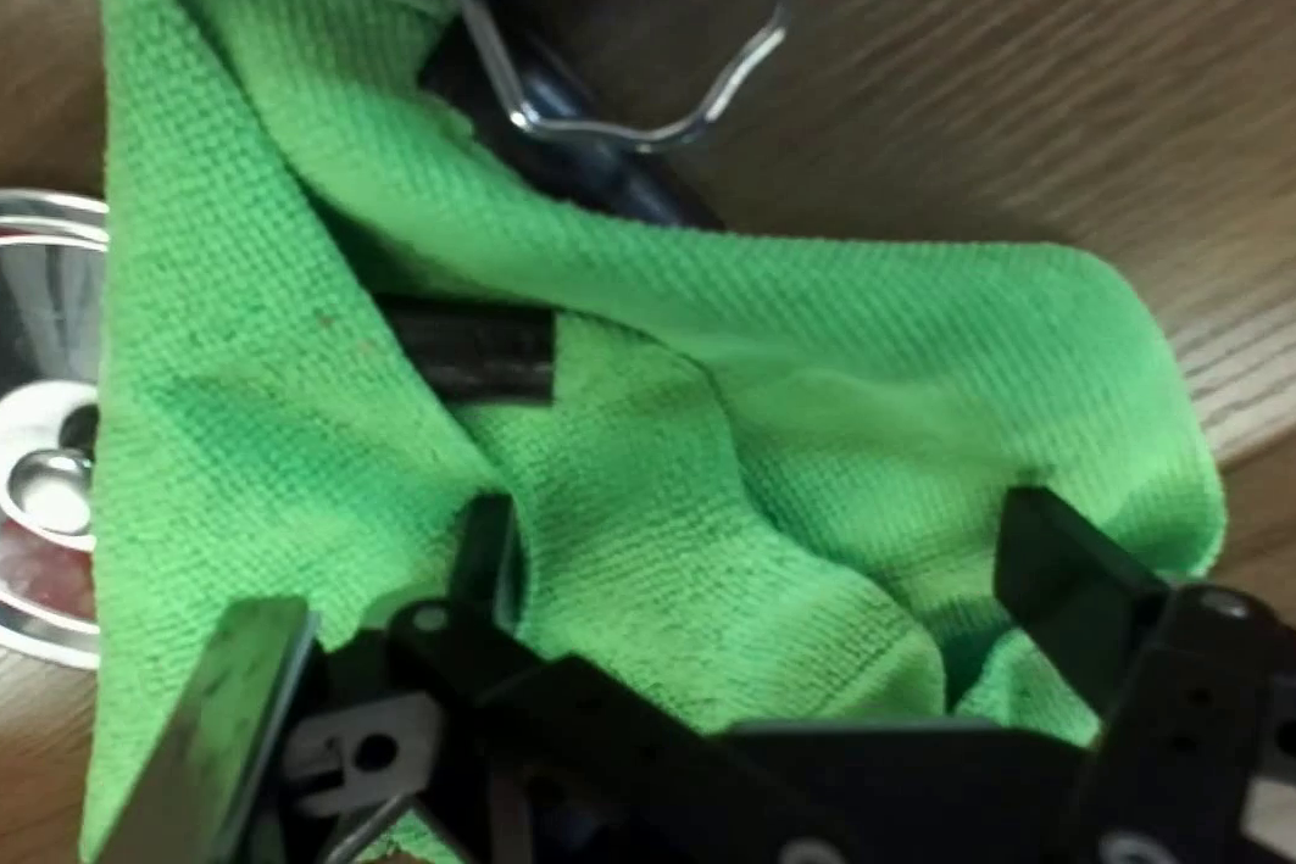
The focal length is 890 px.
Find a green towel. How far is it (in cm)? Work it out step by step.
Position in the image: (819, 390)
Opposite edges: (102, 417), (1206, 447)
Size in pixels = sqrt((1206 - 102)**2 + (447 - 417)**2) = 1104 px
True size ~ 17.7 cm
Distance from the camera = focal length * true size / size in pixels = 890 * 17.7 / 1104 = 14.3 cm
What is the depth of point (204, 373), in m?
0.135
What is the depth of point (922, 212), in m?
0.139
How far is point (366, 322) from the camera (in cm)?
13.2
